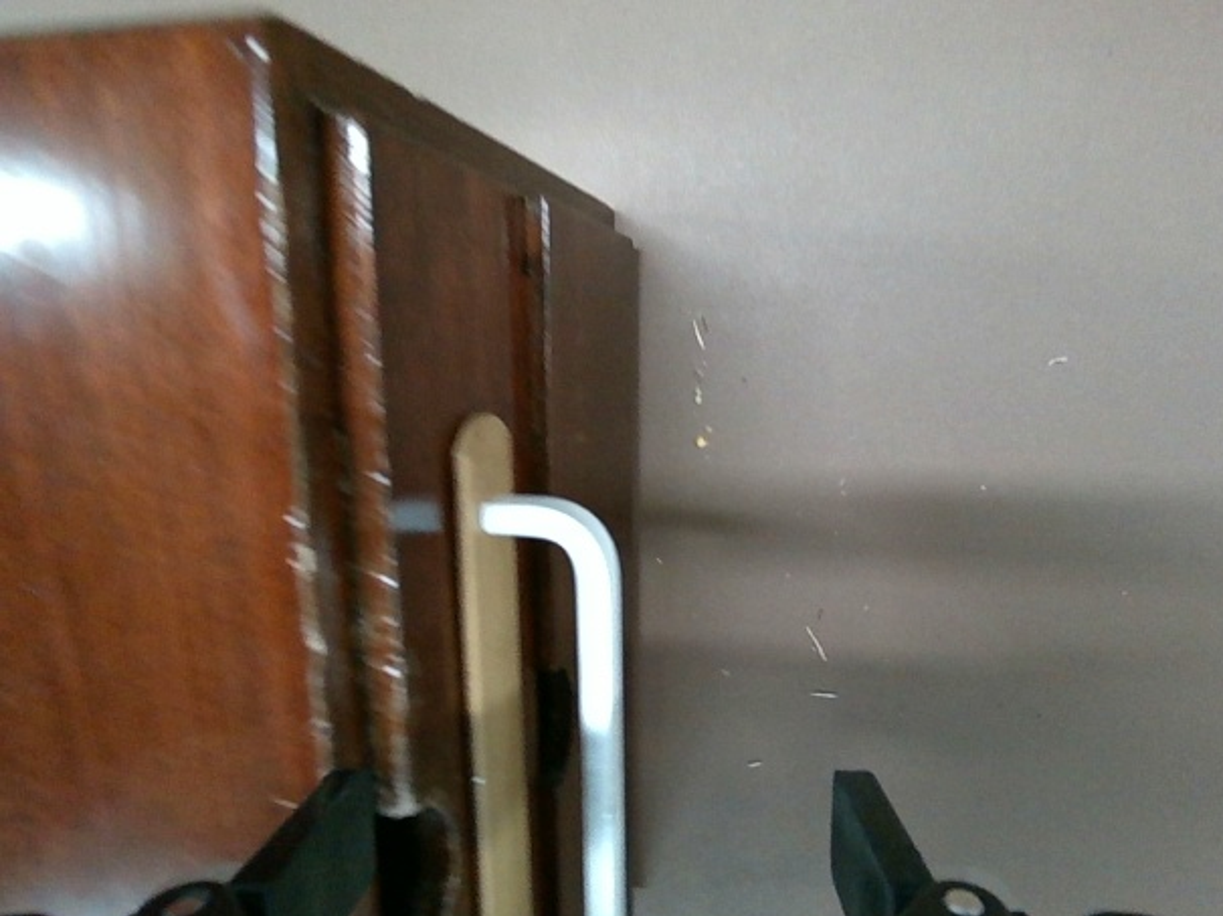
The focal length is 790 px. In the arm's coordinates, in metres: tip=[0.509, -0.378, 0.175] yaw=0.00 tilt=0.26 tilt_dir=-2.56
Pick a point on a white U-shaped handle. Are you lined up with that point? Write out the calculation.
White U-shaped handle: pixel (597, 686)
Going straight down, the gripper lands at: (721, 540)
Offset right in the image: about -0.010 m
Offset up in the image: about 0.009 m, after correcting for the viewing angle (in raw pixels, the point is below the landing spot)
Image right, in the arm's axes = (cos(yaw), sin(yaw)) = (cos(0.00), sin(0.00)) = (1.000, 0.000)
Image up, in the arm's axes = (-sin(yaw), cos(yaw)) = (0.000, 1.000)
Move = offset right * image right + offset up * image up = -0.010 * (1.000, 0.000) + 0.009 * (0.000, 1.000) = (-0.010, 0.009) m
New position = tip + move = (0.509, -0.378) + (-0.010, 0.009) = (0.499, -0.369) m
Length of the move = sqrt((-0.010)^2 + 0.009^2) = 0.013 m
Lined up (within 0.02 m)? 0.013 < 0.02, so yes
